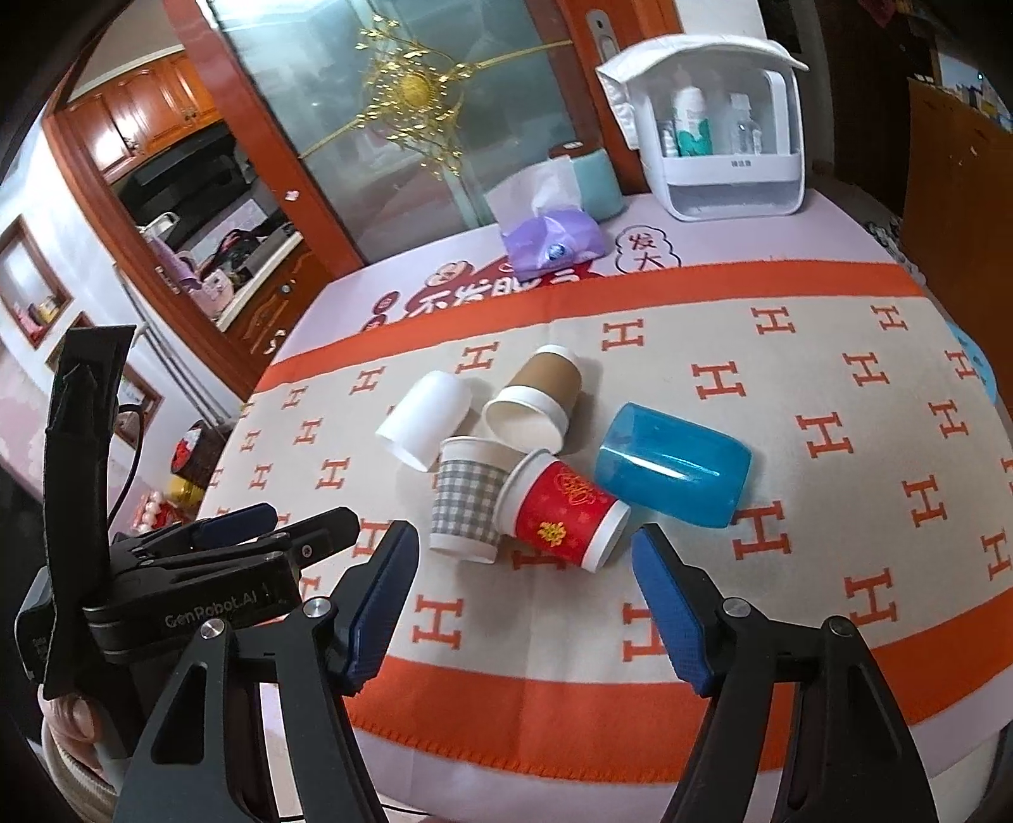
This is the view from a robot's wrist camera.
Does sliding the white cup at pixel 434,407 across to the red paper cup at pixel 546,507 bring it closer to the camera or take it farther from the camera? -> Closer
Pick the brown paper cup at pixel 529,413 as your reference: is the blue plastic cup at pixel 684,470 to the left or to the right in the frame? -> Right
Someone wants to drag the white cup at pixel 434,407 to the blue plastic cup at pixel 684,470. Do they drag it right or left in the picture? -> Right
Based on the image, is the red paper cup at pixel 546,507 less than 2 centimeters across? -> No
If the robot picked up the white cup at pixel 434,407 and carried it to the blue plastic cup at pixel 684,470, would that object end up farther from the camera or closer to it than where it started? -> Closer
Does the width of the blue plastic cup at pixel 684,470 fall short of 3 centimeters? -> No
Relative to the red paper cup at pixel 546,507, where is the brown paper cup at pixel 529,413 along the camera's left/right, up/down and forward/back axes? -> Left: 1.1 centimeters, then up: 6.7 centimeters, then forward: 6.1 centimeters
